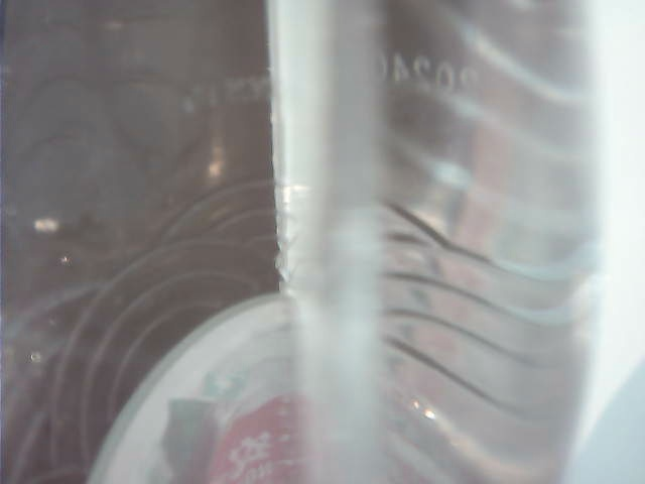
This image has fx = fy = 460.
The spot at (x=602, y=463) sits 177 millimetres from the camera.
